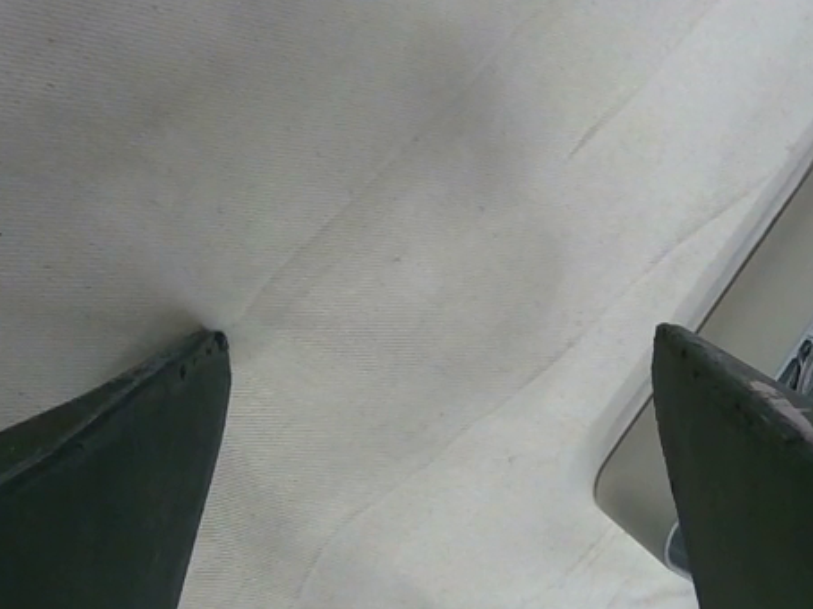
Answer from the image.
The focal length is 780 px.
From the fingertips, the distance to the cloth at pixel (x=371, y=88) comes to 2 in.
